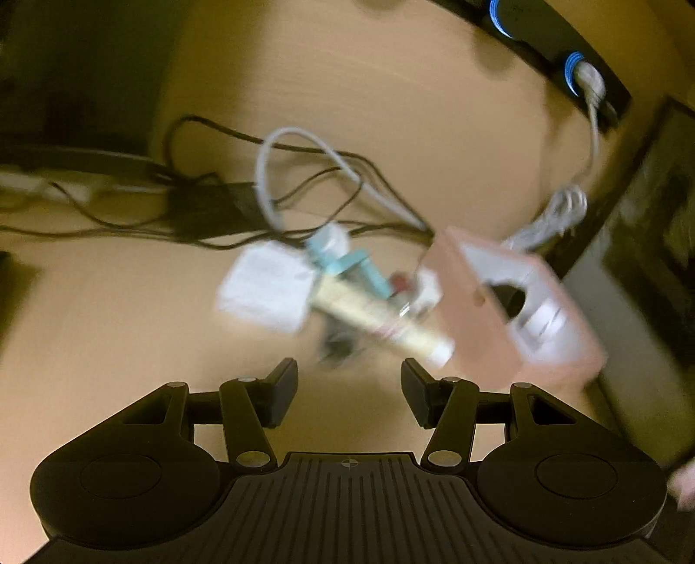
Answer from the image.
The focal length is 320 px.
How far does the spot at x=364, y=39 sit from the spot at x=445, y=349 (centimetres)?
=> 31.4 centimetres
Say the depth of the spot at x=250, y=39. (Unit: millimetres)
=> 250 millimetres
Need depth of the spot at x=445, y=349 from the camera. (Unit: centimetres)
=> 27.2 centimetres
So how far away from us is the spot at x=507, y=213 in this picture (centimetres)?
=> 43.4 centimetres
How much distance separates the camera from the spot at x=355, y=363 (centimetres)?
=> 26.0 centimetres
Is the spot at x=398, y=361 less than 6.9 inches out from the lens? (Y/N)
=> N
